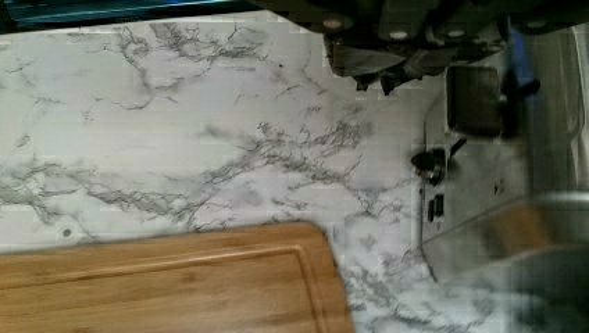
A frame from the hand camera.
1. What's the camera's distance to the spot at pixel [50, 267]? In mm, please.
The depth is 320 mm.
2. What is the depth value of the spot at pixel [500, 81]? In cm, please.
22.3 cm from the camera.
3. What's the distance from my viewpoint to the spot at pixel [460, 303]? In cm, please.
It's 33.8 cm away.
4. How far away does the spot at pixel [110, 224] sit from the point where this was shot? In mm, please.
Looks like 349 mm.
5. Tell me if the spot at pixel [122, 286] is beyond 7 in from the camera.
yes
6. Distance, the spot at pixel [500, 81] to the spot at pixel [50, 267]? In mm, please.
Best guess: 328 mm.
